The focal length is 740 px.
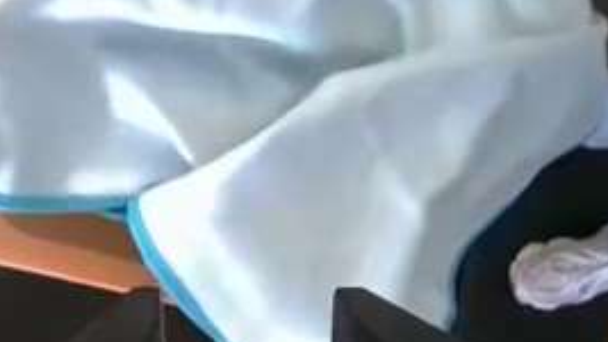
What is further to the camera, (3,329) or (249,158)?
(3,329)

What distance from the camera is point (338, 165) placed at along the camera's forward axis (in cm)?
28.0

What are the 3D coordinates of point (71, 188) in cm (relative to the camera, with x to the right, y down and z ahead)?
(-8.7, 0.6, 26.8)

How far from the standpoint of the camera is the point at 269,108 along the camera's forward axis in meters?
0.28

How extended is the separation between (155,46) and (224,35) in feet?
0.08

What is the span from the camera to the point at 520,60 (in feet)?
1.00

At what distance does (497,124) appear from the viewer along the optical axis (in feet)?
1.02

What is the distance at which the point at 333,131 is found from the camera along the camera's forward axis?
0.28 meters

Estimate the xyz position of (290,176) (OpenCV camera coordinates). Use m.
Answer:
(-0.006, 0.002, 0.275)

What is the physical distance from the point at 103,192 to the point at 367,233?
0.10m

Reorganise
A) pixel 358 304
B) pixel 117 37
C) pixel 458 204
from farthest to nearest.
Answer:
pixel 458 204
pixel 117 37
pixel 358 304

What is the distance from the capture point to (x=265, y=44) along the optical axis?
280 millimetres

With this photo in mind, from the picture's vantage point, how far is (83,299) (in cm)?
34.4

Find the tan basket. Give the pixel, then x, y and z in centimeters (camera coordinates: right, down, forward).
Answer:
[28, 238], at (-11.0, 2.7, 28.1)

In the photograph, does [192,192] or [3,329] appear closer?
[192,192]

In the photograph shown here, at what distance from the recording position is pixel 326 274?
285 millimetres

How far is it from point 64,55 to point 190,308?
106 mm

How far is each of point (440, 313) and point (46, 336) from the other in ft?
0.60
